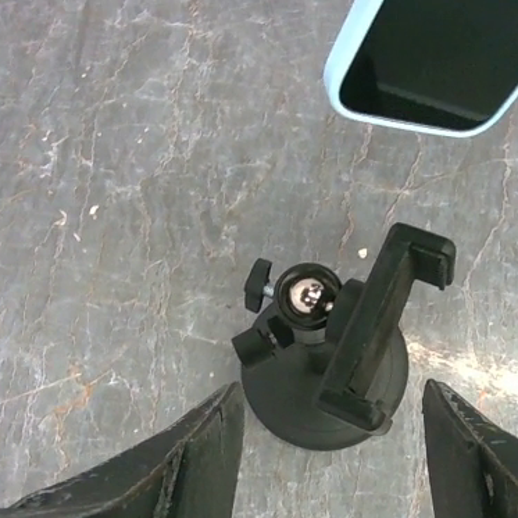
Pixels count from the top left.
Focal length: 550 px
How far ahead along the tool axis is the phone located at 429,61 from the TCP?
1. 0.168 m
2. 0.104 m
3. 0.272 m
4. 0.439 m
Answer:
2
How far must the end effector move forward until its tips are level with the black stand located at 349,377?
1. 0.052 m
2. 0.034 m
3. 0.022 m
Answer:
3
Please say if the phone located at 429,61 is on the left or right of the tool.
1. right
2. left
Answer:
1
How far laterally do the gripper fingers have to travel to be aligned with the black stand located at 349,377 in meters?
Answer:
right: 0.005 m
